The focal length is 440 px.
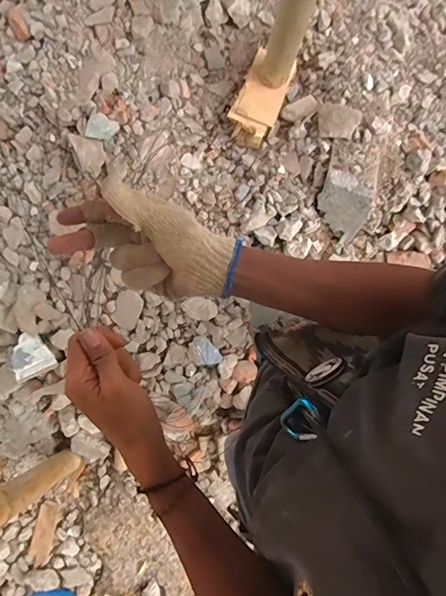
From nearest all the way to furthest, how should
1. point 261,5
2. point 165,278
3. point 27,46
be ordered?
point 165,278 < point 27,46 < point 261,5

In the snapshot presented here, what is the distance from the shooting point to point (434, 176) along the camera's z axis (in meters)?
1.20

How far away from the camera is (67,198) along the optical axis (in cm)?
116.0

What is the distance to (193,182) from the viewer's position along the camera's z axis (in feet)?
3.81

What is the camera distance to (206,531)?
38.5 centimetres

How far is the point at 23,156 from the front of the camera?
1145 mm

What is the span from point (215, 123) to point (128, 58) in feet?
0.87

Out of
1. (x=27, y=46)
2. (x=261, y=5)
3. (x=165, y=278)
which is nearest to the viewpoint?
(x=165, y=278)

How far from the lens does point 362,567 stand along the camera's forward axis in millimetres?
231

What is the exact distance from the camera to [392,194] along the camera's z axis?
3.893 ft

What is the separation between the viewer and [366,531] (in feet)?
0.80

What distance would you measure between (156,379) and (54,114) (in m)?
0.75

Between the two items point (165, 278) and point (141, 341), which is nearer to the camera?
point (165, 278)

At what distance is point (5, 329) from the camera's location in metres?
1.23

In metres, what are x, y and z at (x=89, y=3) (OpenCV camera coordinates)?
(-0.324, -0.713, 1.060)

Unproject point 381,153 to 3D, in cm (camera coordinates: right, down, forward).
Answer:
(40.6, -37.0, 111.6)

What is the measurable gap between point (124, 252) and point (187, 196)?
0.78 metres

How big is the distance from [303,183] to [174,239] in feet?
2.64

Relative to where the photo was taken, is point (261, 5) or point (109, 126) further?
point (261, 5)

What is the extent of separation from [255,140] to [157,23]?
37.2 centimetres

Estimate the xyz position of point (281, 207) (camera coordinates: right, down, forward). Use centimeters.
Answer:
(15.2, -23.3, 112.7)

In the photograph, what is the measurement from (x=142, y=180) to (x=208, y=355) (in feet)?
1.70

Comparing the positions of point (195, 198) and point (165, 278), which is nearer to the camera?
point (165, 278)
